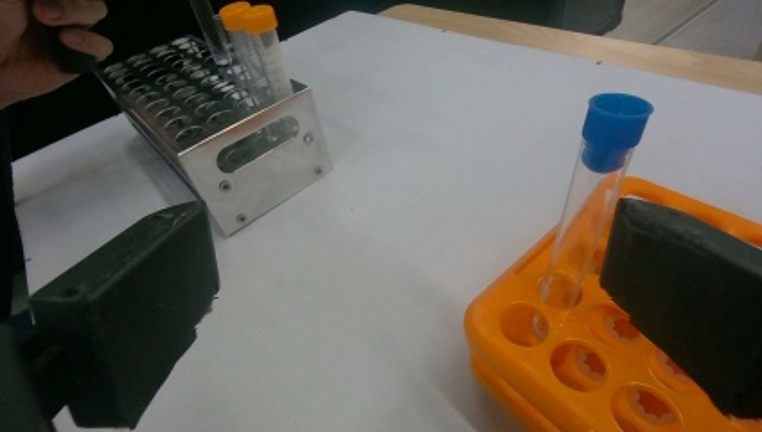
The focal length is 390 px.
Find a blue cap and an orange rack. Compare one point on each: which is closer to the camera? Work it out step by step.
Blue cap: at (620, 112), depth ≈ 10.8 cm
Orange rack: at (570, 366), depth ≈ 13.9 cm
Depths: 10.8 < 13.9
Closer to the camera: blue cap
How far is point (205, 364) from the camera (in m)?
0.22
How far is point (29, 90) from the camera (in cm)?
30.8
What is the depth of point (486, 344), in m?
0.15
